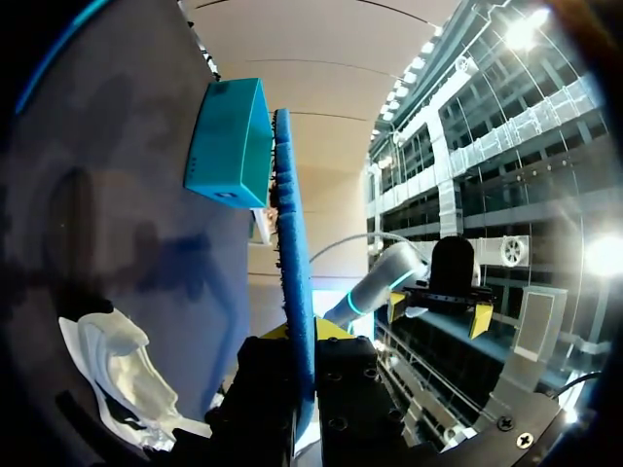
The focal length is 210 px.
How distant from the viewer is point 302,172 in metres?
2.667

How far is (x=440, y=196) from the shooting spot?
4.042 m

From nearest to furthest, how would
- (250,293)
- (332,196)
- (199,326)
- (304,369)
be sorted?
(304,369) < (199,326) < (250,293) < (332,196)

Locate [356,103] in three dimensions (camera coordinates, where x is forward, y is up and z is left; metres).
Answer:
(1.876, 1.489, -0.519)

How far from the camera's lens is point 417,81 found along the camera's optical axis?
374.9 cm

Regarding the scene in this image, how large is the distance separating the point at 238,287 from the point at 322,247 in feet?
5.475

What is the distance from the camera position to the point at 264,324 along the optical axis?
2.180 metres

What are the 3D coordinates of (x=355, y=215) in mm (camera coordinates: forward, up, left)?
(2617, 299, -598)

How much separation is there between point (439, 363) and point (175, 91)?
250.88 inches

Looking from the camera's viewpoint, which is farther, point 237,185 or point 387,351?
point 387,351

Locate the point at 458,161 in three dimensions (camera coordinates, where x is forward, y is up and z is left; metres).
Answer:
(3.349, 1.668, -3.187)

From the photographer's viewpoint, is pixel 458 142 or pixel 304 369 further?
pixel 458 142

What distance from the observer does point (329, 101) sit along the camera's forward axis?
74.54 inches

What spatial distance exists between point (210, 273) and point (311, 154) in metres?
2.401

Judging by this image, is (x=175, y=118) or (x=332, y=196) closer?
(x=175, y=118)

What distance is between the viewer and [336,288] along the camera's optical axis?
2.412m

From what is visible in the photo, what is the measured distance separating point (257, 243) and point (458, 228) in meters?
4.058

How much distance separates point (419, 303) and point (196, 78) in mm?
621

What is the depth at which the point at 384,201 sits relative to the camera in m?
6.491

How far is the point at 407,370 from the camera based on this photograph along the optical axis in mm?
4883

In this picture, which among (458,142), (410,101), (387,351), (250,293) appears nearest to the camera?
(250,293)

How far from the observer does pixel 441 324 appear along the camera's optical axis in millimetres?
4025

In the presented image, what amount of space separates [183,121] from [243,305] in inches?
35.27
